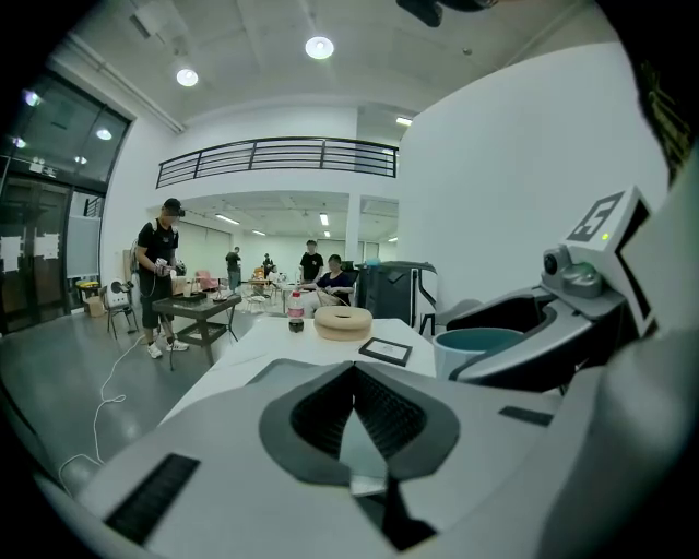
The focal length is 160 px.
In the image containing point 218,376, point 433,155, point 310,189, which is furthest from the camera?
point 310,189

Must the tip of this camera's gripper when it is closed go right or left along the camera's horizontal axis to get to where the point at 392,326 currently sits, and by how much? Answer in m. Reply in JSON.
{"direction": "right", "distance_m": 0.188}

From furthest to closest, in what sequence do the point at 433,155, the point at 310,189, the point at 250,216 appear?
1. the point at 250,216
2. the point at 310,189
3. the point at 433,155

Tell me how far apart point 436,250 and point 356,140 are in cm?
286.8

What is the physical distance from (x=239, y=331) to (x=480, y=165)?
11.784ft

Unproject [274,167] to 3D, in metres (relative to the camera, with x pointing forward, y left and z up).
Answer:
(2.750, 1.514, 2.266)

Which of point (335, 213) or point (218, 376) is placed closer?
point (218, 376)

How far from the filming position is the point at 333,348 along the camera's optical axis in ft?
1.709

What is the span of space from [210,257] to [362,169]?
5664mm

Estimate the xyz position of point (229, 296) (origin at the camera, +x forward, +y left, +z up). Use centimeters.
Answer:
(136.9, 115.1, -15.2)

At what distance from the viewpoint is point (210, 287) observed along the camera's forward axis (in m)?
4.544

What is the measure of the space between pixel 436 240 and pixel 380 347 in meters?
1.738

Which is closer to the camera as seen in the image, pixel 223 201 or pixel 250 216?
pixel 223 201

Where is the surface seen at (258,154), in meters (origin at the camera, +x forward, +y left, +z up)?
(2.679, 1.921, 2.638)

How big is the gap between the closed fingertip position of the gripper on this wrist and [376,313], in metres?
1.442

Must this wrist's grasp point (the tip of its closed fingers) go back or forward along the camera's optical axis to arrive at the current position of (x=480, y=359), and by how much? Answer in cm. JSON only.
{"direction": "back", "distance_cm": 2.6}

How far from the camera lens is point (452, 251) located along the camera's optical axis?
153.4 cm

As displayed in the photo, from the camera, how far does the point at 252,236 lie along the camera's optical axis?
17.884 ft

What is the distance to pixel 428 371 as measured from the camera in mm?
400

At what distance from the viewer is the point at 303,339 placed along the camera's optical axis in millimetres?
569

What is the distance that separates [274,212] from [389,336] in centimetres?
467.4

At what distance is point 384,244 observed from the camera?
531.7 cm

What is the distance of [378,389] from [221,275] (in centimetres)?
720.2

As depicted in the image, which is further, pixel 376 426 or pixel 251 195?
pixel 251 195

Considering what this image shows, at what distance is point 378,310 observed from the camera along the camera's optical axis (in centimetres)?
149.5

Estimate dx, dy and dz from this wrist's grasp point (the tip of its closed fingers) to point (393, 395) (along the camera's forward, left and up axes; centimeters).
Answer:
(-4.3, -1.2, -0.1)

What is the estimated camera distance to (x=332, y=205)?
12.223 feet
